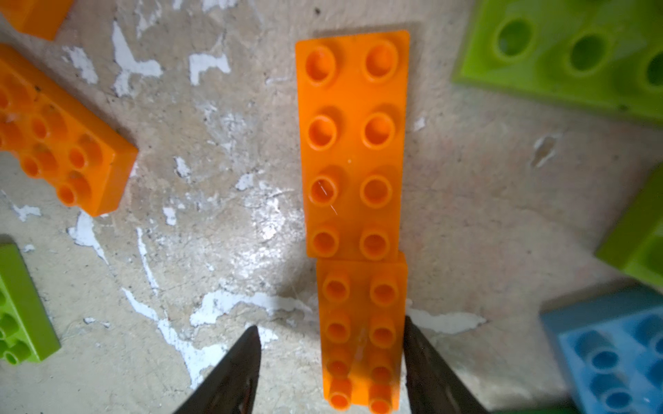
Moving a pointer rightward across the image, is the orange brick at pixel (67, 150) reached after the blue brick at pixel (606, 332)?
No
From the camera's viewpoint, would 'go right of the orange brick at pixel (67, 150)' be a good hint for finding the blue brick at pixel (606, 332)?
Yes
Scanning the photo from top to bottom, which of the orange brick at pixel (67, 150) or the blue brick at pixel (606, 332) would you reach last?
The blue brick
